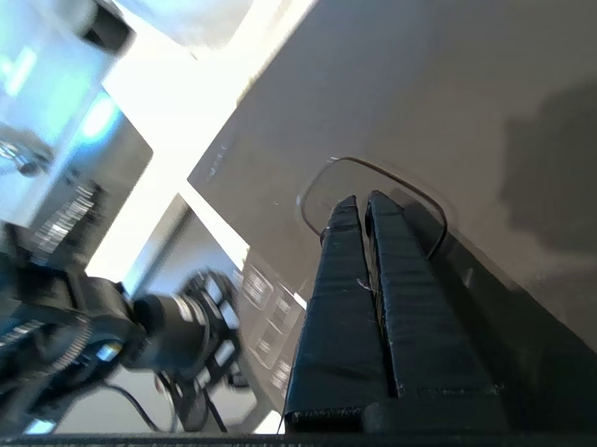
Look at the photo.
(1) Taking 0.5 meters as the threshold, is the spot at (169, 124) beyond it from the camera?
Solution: Yes.
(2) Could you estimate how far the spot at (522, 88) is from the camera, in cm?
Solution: About 11.5 centimeters.
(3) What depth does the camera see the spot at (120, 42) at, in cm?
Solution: About 96.0 centimeters.
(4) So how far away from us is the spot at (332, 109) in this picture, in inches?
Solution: About 6.5 inches.
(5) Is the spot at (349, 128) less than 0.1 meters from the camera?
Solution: No.
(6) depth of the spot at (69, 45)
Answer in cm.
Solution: About 102.5 centimeters.
